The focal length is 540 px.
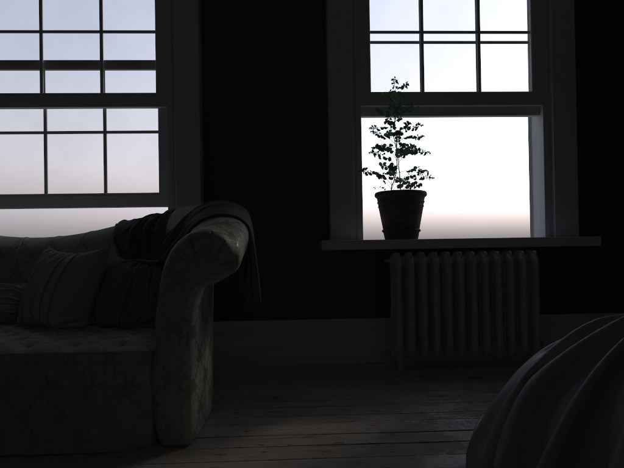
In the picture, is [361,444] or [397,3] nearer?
[361,444]

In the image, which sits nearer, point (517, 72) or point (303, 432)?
point (303, 432)

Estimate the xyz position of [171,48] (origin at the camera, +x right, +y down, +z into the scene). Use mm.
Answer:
(-1020, -1426, 3923)

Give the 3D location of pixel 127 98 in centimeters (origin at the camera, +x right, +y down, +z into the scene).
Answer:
(-133, -105, 389)

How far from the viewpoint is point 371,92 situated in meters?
3.97

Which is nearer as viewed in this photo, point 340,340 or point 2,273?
point 2,273

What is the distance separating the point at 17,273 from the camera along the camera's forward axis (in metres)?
3.26

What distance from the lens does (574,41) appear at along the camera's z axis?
4008mm

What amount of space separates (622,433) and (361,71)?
10.7 ft

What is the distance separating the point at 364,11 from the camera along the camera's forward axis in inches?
157

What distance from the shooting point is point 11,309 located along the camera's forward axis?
308cm

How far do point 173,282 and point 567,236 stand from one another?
2993mm

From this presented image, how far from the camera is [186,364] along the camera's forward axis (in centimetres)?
235

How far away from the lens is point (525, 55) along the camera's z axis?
13.3 ft

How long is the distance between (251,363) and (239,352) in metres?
0.12

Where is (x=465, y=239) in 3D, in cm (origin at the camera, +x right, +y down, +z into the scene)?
(108, -4, 380)

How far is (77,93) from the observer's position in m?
3.88

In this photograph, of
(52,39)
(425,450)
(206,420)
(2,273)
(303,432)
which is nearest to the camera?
(425,450)

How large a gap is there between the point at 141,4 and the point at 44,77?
877 millimetres

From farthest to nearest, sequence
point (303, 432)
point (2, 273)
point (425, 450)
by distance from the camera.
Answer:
point (2, 273), point (303, 432), point (425, 450)

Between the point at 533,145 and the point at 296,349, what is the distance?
251 centimetres

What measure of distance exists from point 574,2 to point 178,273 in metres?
3.74

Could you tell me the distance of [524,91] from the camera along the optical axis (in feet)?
13.3
